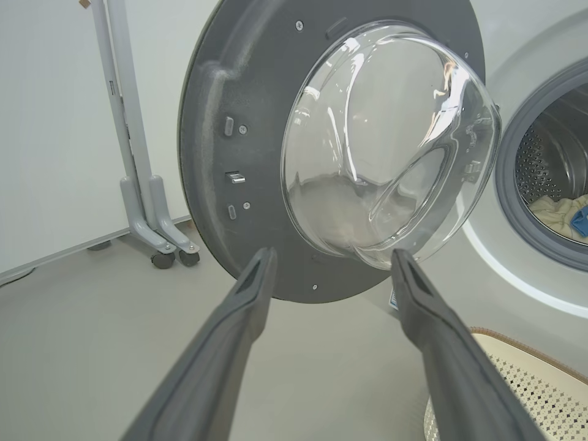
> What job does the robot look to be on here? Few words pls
Doing laundry with a washing machine
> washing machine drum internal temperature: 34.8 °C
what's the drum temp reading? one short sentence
The drum's internal temperature is 34.8 °C.
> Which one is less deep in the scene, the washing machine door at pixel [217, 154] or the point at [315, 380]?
washing machine door at pixel [217, 154]
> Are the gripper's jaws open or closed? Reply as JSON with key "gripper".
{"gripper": "open"}
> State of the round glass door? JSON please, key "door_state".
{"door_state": "open"}
